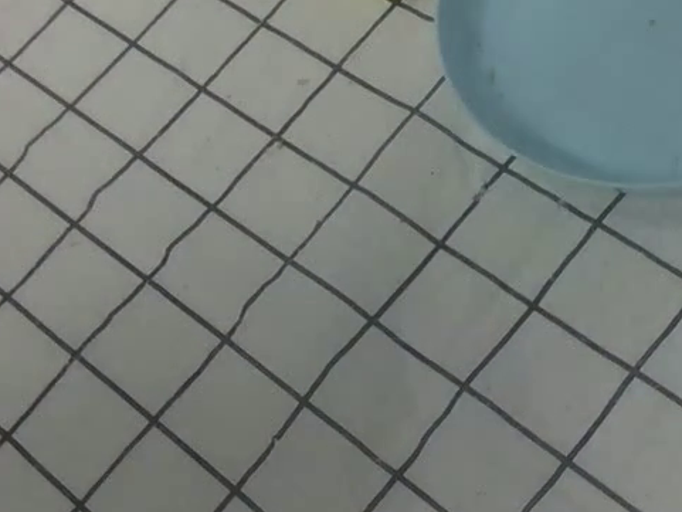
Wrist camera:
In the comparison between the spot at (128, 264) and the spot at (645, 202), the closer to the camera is the spot at (645, 202).
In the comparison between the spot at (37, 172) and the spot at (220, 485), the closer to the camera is the spot at (220, 485).
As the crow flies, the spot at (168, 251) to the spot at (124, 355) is 47 mm.
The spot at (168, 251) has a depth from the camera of 548 mm.
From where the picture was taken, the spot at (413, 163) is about 522 mm away.
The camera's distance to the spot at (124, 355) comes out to 531 mm.
